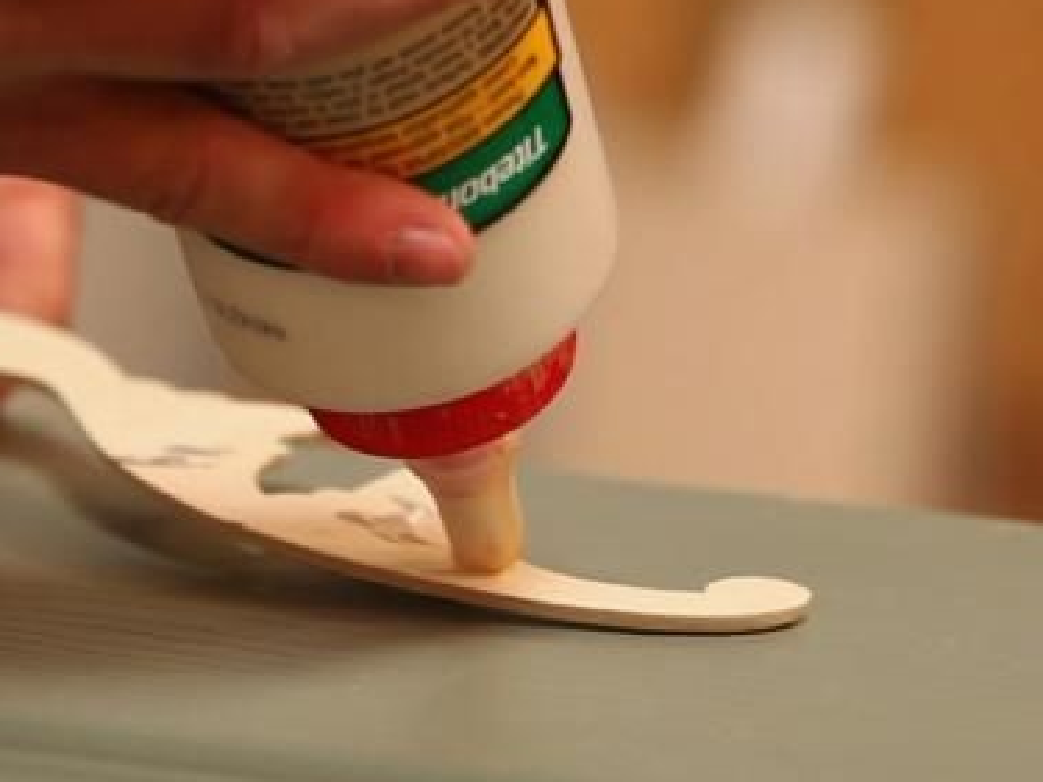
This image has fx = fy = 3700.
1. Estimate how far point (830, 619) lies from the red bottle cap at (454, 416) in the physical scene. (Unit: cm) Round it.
roughly 8 cm
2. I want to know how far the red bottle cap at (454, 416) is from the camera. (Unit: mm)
roughly 541 mm
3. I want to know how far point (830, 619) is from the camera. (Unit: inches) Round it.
roughly 23 in
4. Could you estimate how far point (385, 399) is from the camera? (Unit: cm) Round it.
roughly 53 cm
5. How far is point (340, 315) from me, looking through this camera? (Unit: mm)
roughly 525 mm
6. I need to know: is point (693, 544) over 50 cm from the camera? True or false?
true
